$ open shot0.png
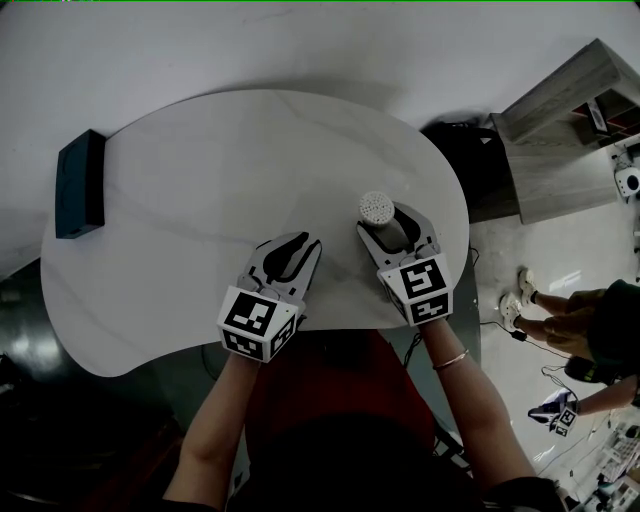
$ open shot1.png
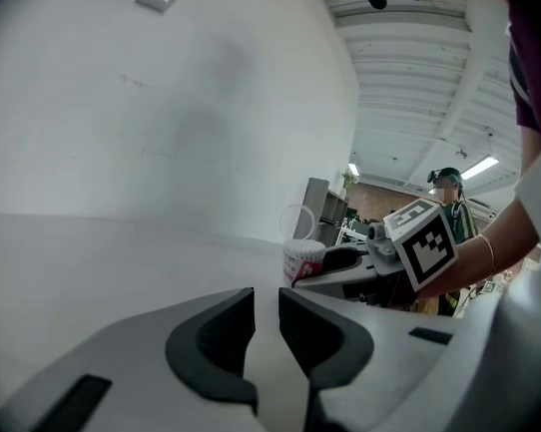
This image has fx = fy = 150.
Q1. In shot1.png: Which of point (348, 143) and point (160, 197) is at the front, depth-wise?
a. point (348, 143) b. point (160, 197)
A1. b.

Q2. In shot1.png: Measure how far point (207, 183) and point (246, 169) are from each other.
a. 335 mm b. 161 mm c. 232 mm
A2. b.

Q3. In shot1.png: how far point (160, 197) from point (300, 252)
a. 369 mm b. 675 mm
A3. a.

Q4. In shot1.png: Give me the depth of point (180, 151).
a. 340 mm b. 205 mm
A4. a.

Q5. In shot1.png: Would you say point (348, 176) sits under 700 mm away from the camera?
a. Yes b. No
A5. b.

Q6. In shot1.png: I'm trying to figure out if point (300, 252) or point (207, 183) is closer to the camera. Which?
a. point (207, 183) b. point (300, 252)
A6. b.

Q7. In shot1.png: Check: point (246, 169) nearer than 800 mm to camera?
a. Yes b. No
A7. a.

